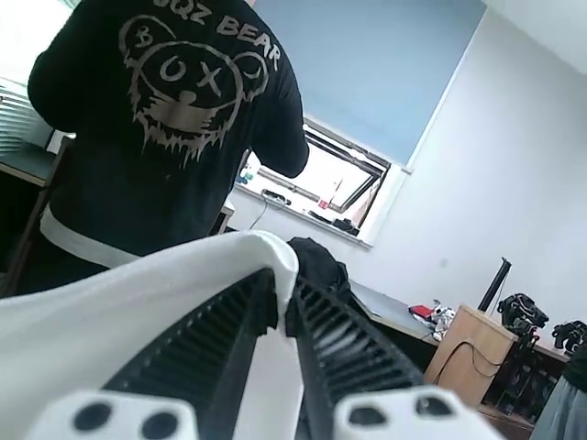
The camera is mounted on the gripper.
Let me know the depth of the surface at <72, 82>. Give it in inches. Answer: 28.3 in.
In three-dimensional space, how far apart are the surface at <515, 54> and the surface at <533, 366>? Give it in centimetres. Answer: 177.1 cm.
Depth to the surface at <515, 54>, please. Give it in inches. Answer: 96.8 in.
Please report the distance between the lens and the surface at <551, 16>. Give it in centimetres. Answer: 230.0 cm.
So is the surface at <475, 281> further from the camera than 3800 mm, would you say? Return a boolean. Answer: False
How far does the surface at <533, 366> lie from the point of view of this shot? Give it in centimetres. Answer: 175.9 cm.
